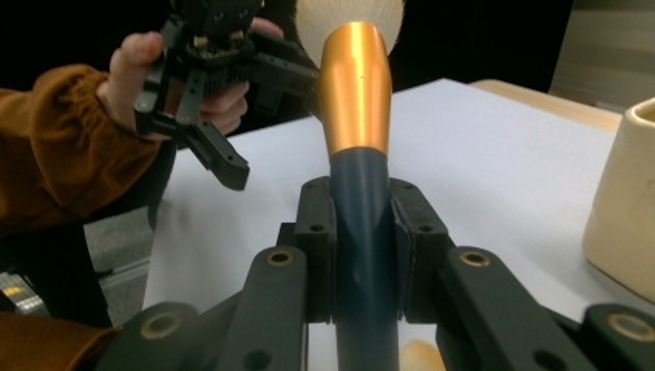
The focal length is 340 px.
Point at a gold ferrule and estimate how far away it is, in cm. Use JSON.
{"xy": [356, 74], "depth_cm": 8.8}
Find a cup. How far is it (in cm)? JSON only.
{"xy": [620, 231], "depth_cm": 19.9}
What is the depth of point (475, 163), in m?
0.366
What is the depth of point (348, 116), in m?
0.085
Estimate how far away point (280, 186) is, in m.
0.391
